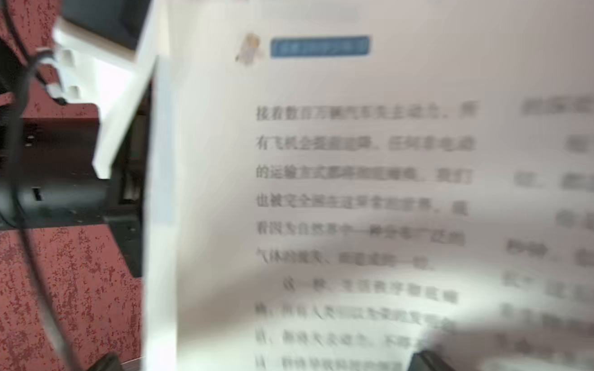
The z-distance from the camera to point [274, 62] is 90 mm.
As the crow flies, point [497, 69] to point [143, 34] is 107 mm.
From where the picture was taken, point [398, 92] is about 90 mm away.
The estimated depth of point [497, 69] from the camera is 88 mm.
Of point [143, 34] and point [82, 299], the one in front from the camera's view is point [143, 34].
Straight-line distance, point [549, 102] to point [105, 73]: 140 mm.
